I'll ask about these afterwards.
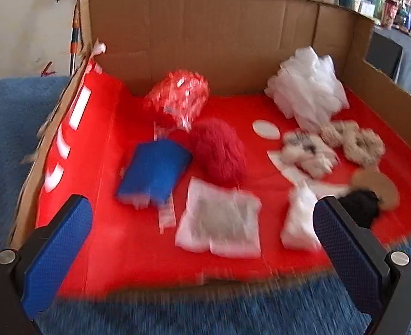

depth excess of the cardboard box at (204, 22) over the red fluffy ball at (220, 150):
6 cm
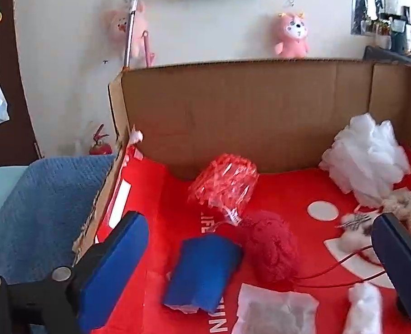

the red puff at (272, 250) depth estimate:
20 cm
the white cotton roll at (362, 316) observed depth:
15 cm
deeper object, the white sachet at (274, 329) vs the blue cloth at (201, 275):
The blue cloth
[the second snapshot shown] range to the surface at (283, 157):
32 cm
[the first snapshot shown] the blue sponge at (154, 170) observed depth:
22 cm
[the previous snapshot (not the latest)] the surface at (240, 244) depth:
18 cm
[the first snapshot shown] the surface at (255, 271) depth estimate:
17 cm
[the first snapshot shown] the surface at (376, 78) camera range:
29 cm
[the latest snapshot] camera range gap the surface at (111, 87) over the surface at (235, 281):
4 cm
